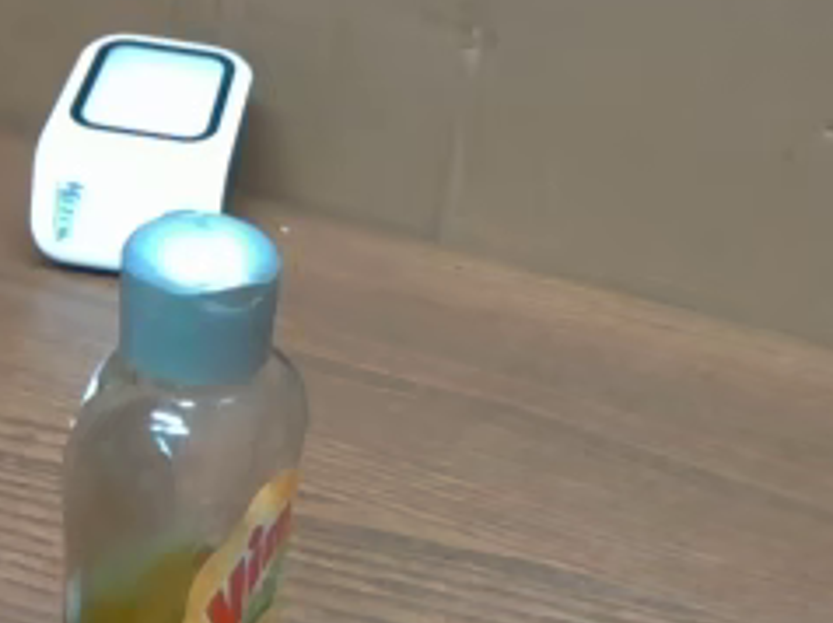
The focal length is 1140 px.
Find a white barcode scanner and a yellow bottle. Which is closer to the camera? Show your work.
White barcode scanner: at (141, 131), depth ~ 55.2 cm
Yellow bottle: at (197, 411), depth ~ 22.3 cm
Depths: 22.3 < 55.2
Closer to the camera: yellow bottle
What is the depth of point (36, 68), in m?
0.70
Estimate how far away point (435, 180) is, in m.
0.65
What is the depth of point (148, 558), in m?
0.23
